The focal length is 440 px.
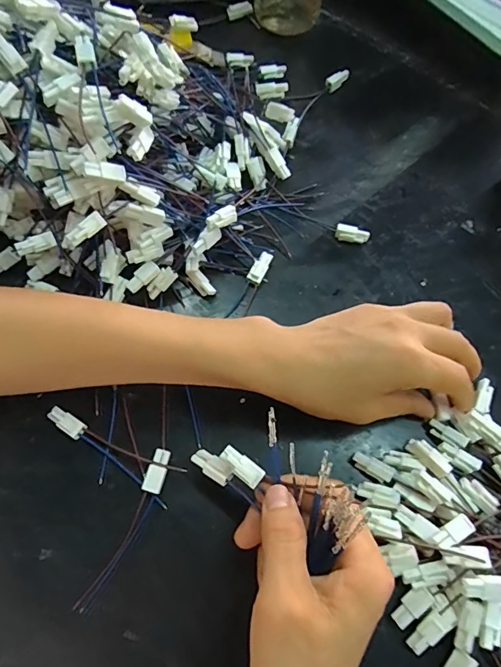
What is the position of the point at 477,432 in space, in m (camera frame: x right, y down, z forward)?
(0.142, 0.062, 0.278)

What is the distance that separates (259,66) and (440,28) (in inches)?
7.53

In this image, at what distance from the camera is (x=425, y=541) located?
9.74 inches

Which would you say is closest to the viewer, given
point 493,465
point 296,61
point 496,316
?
point 493,465

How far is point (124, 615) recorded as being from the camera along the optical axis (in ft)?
0.801

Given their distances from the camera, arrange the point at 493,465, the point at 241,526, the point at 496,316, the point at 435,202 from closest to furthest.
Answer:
the point at 241,526 → the point at 493,465 → the point at 496,316 → the point at 435,202

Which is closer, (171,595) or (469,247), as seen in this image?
(171,595)

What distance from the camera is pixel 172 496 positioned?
0.887 feet

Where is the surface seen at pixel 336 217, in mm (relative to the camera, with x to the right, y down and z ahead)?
(70, -93, 357)

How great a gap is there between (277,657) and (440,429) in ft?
0.549

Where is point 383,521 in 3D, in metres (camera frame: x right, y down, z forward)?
(0.076, 0.108, 0.254)

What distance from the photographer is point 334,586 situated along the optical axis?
19.4cm

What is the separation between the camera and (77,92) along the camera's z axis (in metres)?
0.256

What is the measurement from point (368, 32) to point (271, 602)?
1.678ft

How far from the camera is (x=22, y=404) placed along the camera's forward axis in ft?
0.944

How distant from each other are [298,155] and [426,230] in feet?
0.416

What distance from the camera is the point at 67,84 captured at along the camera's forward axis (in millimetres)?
258

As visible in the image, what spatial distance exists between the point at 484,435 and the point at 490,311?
101mm

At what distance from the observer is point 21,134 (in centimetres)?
28.1

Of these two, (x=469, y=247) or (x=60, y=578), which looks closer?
(x=60, y=578)

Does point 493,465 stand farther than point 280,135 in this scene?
No

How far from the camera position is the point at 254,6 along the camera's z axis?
1.470ft

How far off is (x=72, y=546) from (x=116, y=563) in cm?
2.9
